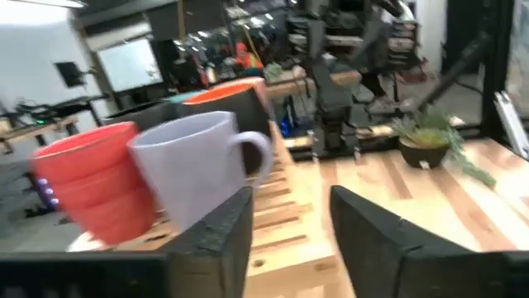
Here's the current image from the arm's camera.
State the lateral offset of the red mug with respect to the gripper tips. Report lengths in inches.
6.1 inches left
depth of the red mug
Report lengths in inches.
8.9 inches
